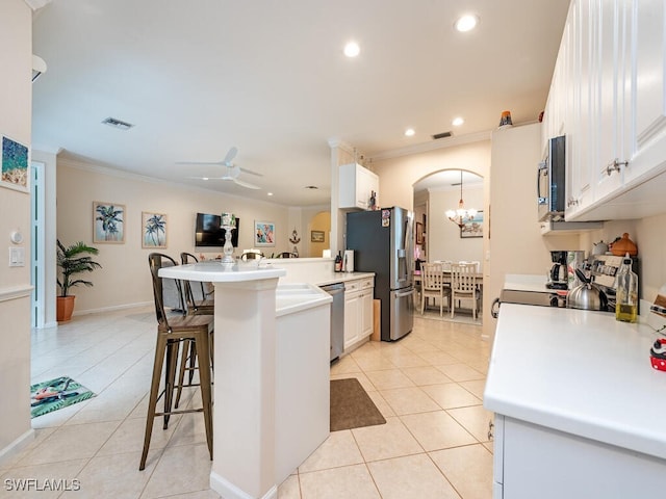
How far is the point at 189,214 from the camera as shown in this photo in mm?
6797

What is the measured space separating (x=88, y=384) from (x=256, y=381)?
7.33 ft

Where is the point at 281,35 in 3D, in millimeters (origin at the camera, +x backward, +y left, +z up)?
(-2098, 373, 1548)

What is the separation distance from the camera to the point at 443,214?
7.47 meters

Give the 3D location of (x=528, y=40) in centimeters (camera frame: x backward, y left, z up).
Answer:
(-212, -143, 154)

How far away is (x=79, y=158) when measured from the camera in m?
4.78

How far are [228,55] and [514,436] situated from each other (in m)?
2.86

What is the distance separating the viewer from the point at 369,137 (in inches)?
158

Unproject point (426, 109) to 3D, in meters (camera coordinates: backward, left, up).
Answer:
(-3.21, -1.03, 1.55)

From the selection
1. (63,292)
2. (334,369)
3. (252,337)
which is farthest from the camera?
(63,292)

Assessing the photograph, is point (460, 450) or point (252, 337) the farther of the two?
point (460, 450)

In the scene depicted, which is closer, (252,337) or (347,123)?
(252,337)

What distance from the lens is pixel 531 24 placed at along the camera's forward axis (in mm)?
1977

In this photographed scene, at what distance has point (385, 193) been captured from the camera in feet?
15.2

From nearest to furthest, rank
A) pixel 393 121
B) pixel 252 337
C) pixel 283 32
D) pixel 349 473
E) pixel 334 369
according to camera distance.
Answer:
pixel 252 337
pixel 349 473
pixel 283 32
pixel 334 369
pixel 393 121

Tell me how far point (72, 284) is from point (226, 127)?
3672 mm

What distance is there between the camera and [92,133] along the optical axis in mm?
3826

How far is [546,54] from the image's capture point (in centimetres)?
228

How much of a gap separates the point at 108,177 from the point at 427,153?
567cm

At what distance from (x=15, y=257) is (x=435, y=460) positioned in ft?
8.77

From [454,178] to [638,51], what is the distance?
628 centimetres

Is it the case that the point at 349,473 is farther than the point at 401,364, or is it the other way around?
the point at 401,364

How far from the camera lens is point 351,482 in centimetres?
147
